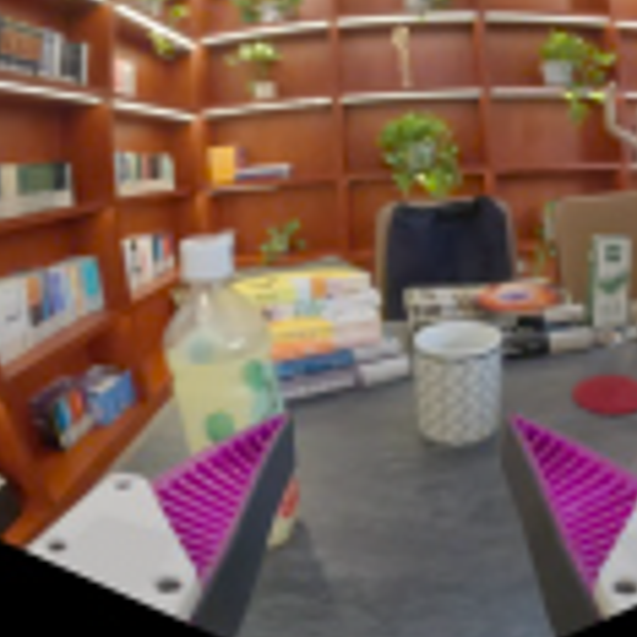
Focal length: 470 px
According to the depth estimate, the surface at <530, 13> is 2.03 meters from the camera.
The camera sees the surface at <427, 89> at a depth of 2.29 meters.
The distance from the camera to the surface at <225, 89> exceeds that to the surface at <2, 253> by 1.12 meters.
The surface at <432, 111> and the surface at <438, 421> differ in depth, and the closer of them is the surface at <438, 421>.
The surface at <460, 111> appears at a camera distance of 2.38 meters.
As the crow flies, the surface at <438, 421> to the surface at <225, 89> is 2.68 meters.
